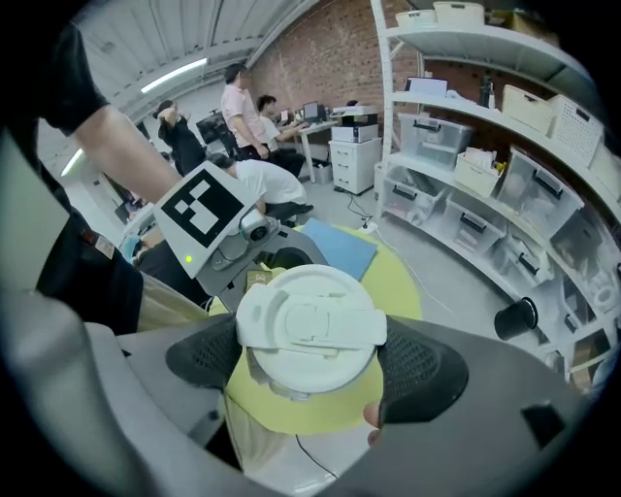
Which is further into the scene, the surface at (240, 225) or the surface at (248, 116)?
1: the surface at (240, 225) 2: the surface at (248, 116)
2: the surface at (248, 116)

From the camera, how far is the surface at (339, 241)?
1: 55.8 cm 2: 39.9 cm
2: 39.9 cm

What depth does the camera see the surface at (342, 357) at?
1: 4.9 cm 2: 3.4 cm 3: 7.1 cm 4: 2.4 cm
3: 7.1 cm

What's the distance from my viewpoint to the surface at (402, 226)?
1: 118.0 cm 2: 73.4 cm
1: 118.0 cm

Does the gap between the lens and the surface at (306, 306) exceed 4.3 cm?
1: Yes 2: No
1: Yes

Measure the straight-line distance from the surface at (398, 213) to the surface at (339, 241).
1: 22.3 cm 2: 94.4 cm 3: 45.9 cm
2: 94.4 cm

